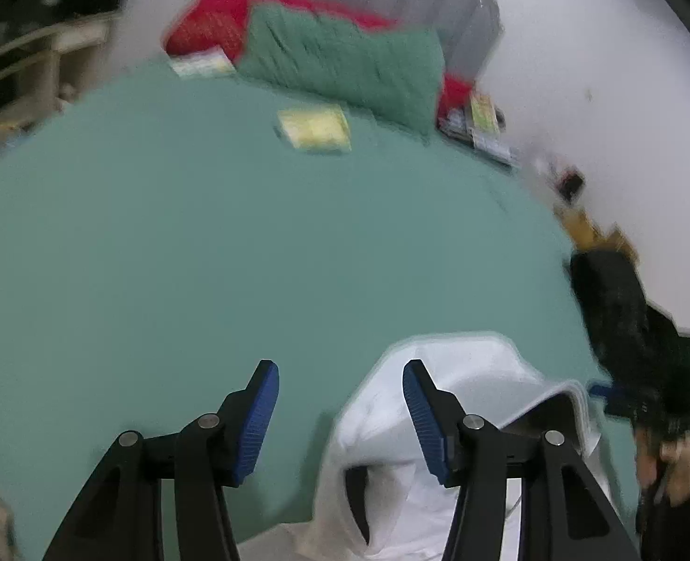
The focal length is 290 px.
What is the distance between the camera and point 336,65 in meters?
0.642

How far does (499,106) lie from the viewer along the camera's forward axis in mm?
1400

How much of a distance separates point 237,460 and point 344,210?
1.013 feet

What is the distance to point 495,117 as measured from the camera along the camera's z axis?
3.074 feet

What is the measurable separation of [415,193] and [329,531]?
0.455 metres

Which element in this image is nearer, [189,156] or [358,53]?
[189,156]

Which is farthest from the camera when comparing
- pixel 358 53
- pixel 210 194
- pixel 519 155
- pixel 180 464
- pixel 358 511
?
pixel 519 155

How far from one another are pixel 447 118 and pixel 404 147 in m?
0.522

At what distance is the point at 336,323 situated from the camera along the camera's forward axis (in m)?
0.229

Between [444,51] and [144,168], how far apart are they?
1.546 m

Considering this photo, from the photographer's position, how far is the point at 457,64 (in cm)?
114.8

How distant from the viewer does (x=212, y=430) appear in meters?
0.069

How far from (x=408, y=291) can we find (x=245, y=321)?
6.31 inches

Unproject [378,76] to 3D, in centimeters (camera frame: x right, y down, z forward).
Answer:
(9.2, -56.0, 64.8)

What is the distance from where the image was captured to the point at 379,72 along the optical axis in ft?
2.108

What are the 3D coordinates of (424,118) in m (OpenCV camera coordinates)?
(0.230, -0.468, 0.719)

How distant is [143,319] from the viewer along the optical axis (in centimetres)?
16.9

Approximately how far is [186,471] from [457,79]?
1.237 meters

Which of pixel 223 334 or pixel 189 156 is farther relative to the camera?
pixel 189 156

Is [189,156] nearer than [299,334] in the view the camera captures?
No

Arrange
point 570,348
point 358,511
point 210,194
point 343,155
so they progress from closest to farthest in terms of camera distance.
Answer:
point 358,511 < point 210,194 < point 570,348 < point 343,155

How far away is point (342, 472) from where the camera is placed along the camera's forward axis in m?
0.145

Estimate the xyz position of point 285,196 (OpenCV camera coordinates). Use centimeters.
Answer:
(-6.8, -9.6, 31.9)
